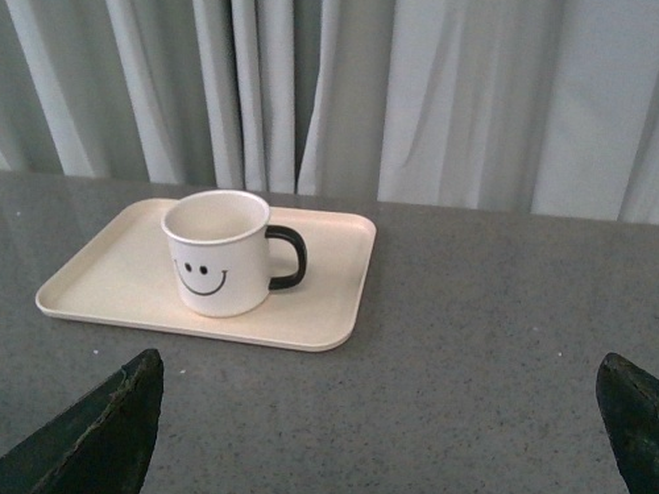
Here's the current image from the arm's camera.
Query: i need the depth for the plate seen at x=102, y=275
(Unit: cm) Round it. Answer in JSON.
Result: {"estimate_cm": 54}
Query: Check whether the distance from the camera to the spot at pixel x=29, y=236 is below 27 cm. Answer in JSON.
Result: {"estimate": false}
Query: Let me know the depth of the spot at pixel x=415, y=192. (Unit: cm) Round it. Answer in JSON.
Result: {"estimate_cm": 66}
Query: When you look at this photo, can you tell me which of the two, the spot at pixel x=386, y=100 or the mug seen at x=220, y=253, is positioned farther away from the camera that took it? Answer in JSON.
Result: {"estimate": "spot at pixel x=386, y=100"}
